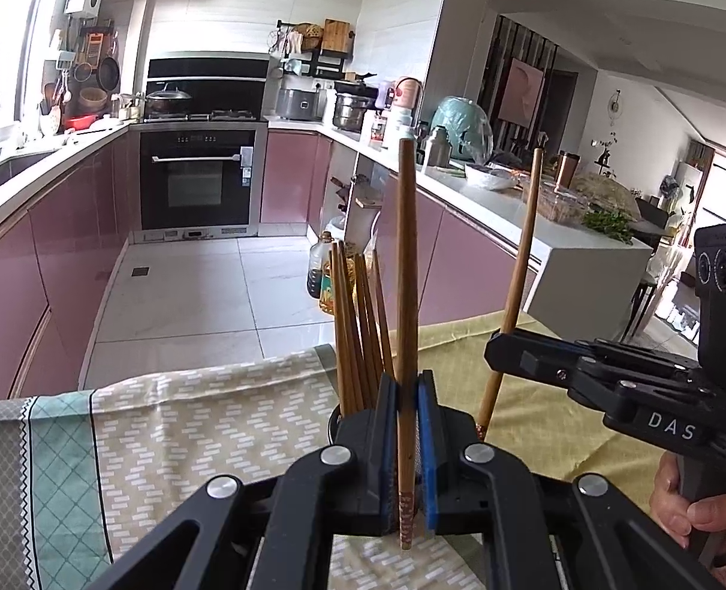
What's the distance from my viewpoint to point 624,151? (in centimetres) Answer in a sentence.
Point 624,151 sits 392.7 centimetres from the camera.
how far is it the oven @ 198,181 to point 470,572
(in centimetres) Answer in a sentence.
The estimated distance from point 470,572 to the oven @ 198,181 is 238.9 centimetres.
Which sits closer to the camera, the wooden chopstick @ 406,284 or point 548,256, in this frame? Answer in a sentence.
Looking at the wooden chopstick @ 406,284 and point 548,256, what sits nearer the lens is the wooden chopstick @ 406,284.
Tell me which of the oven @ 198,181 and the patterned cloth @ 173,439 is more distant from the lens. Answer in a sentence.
Of the oven @ 198,181 and the patterned cloth @ 173,439, the more remote from the camera is the oven.
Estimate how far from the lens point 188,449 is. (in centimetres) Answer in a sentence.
From where the picture was taken, point 188,449 is about 30.0 centimetres away.
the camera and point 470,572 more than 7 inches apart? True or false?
true
